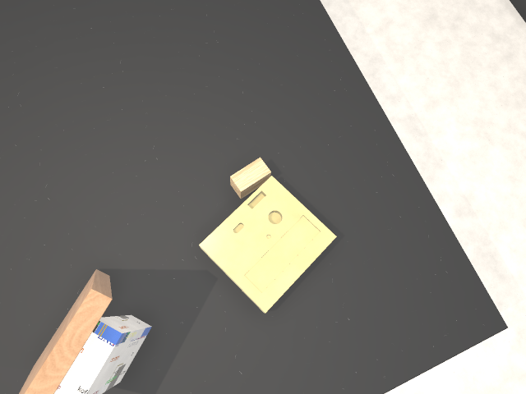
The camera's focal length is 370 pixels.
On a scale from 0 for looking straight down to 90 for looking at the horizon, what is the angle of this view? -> 17 deg.
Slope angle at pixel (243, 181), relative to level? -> 0 deg.
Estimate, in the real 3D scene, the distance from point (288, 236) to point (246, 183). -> 11.8 cm.
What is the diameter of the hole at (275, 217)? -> 2.4 cm.
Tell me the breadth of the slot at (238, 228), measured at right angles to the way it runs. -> 1.0 cm.
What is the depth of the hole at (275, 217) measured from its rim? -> 1.4 cm.
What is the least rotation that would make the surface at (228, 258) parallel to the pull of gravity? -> 90 deg.
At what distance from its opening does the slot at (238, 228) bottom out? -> 0.8 cm.
